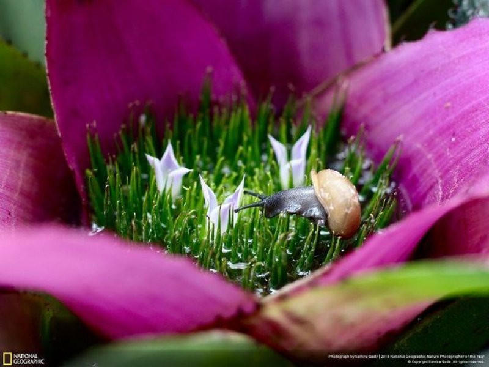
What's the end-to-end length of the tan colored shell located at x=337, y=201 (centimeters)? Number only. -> 1.0
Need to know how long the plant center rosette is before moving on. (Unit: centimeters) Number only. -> 5.0
